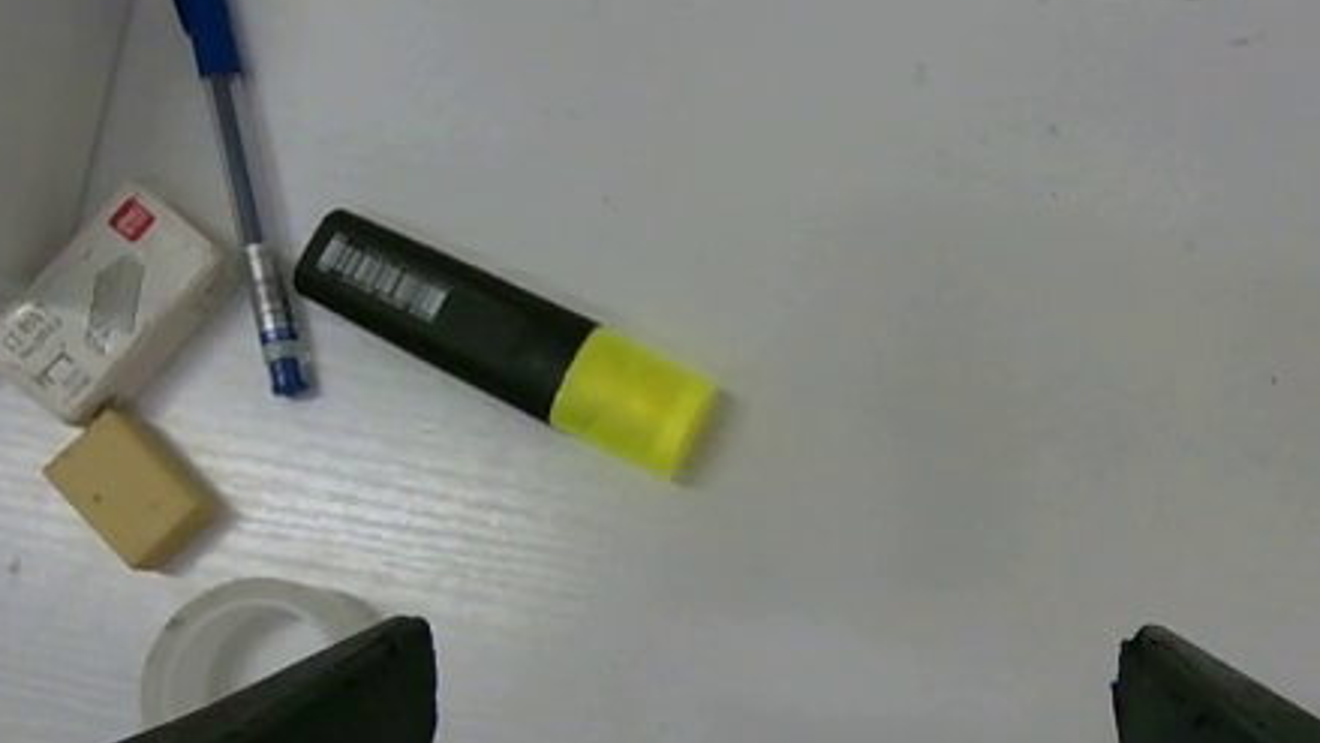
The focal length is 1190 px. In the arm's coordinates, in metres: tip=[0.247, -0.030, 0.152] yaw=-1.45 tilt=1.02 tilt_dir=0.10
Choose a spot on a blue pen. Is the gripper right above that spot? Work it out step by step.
Blue pen: at (224, 91)
Spot straight below the gripper: (775, 662)
Offset right in the image ≈ -0.140 m
Offset up in the image ≈ 0.141 m
Image right, in the arm's axes = (cos(yaw), sin(yaw)) = (cos(-1.45), sin(-1.45)) = (0.121, -0.993)
Image up, in the arm's axes = (-sin(yaw), cos(yaw)) = (0.993, 0.121)
Move = offset right × image right + offset up × image up = -0.140 × (0.121, -0.993) + 0.141 × (0.993, 0.121) = (0.123, 0.156) m
Target = tip + move = (0.247, -0.030) + (0.123, 0.156) = (0.370, 0.126) m
Length of the move = √(0.123² + 0.156²) = 0.199 m
Lined up (within 0.02 m)? 0.199 ≥ 0.02, so no
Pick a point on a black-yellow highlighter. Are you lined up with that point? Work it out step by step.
Black-yellow highlighter: at (506, 341)
Spot straight below the gripper: (775, 662)
Offset right in the image ≈ -0.065 m
Offset up in the image ≈ 0.074 m
Image right, in the arm's axes = (cos(yaw), sin(yaw)) = (cos(-1.45), sin(-1.45)) = (0.121, -0.993)
Image up, in the arm's axes = (-sin(yaw), cos(yaw)) = (0.993, 0.121)
Move = offset right × image right + offset up × image up = -0.065 × (0.121, -0.993) + 0.074 × (0.993, 0.121) = (0.066, 0.073) m
Target = tip + move = (0.247, -0.030) + (0.066, 0.073) = (0.313, 0.043) m
Length of the move = √(0.066² + 0.073²) = 0.098 m
Lined up (within 0.02 m)? 0.098 ≥ 0.02, so no
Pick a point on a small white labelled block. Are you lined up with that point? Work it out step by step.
Small white labelled block: at (103, 302)
Spot straight below the gripper: (775, 662)
Offset right in the image ≈ -0.160 m
Offset up in the image ≈ 0.083 m
Image right, in the arm's axes = (cos(yaw), sin(yaw)) = (cos(-1.45), sin(-1.45)) = (0.121, -0.993)
Image up, in the arm's axes = (-sin(yaw), cos(yaw)) = (0.993, 0.121)
Move = offset right × image right + offset up × image up = -0.160 × (0.121, -0.993) + 0.083 × (0.993, 0.121) = (0.063, 0.169) m
Target = tip + move = (0.247, -0.030) + (0.063, 0.169) = (0.310, 0.139) m
Length of the move = √(0.063² + 0.169²) = 0.180 m
Lined up (within 0.02 m)? 0.180 ≥ 0.02, so no
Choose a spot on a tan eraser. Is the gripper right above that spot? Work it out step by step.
Tan eraser: at (124, 482)
Spot straight below the gripper: (775, 662)
Offset right in the image ≈ -0.153 m
Offset up in the image ≈ 0.041 m
Image right, in the arm's axes = (cos(yaw), sin(yaw)) = (cos(-1.45), sin(-1.45)) = (0.121, -0.993)
Image up, in the arm's axes = (-sin(yaw), cos(yaw)) = (0.993, 0.121)
Move = offset right × image right + offset up × image up = -0.153 × (0.121, -0.993) + 0.041 × (0.993, 0.121) = (0.022, 0.157) m
Target = tip + move = (0.247, -0.030) + (0.022, 0.157) = (0.269, 0.127) m
Length of the move = √(0.022² + 0.157²) = 0.159 m
Lined up (within 0.02 m)? 0.159 ≥ 0.02, so no
